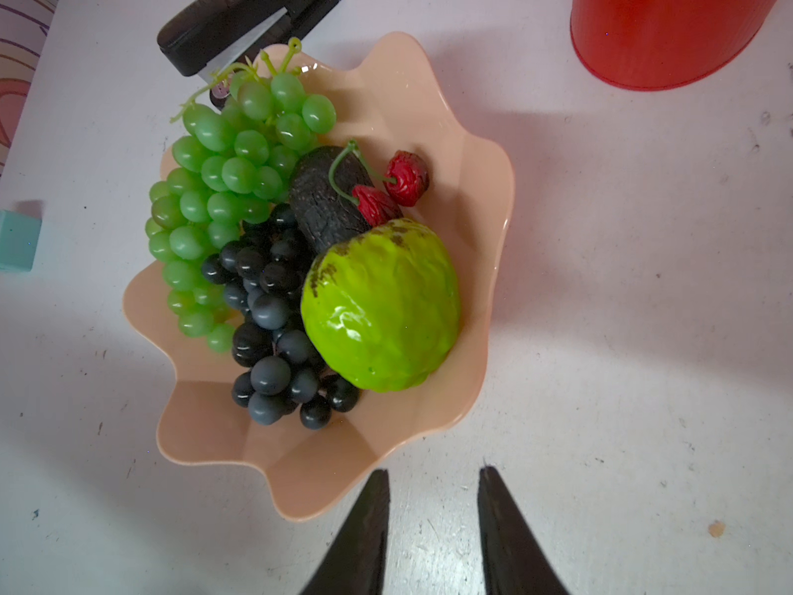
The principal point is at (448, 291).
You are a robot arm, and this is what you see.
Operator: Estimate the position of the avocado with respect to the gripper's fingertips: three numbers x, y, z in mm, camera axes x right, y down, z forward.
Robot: (-63, -99, 97)
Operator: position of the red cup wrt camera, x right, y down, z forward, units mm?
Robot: (115, -124, 173)
